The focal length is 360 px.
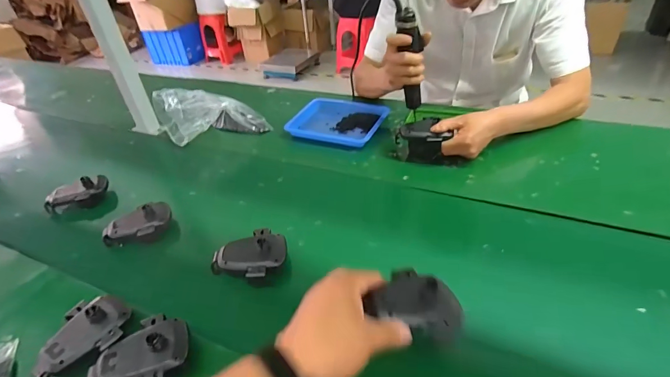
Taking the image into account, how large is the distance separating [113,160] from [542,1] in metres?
1.169

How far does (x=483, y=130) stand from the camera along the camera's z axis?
26.76 inches

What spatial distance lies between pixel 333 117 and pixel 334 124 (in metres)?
0.028

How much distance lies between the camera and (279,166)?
76.6 cm

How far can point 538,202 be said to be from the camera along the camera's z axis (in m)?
0.604

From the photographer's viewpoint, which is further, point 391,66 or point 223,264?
point 391,66

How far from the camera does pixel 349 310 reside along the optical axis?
31.9cm

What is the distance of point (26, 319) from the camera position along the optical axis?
1.657ft

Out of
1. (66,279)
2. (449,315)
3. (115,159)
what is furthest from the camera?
(115,159)

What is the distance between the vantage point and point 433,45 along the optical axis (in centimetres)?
97.6

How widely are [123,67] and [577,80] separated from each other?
105.6cm

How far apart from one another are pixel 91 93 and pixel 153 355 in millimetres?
1256

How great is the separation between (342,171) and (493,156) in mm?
310

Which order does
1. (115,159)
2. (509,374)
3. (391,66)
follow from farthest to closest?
(115,159)
(391,66)
(509,374)

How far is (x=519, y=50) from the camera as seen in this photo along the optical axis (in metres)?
0.863

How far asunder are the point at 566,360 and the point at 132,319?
55.6 centimetres

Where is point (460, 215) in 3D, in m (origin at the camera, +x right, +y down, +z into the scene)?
(0.214, 0.047, 0.609)

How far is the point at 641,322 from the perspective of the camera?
43.6cm

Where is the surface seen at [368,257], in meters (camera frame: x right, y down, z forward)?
(0.055, 0.114, 0.587)

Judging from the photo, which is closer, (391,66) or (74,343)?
(74,343)

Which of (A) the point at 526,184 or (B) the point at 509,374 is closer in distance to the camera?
(B) the point at 509,374

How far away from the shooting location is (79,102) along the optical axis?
1.237m

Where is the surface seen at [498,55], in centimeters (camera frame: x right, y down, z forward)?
(40.9, -33.3, 88.9)
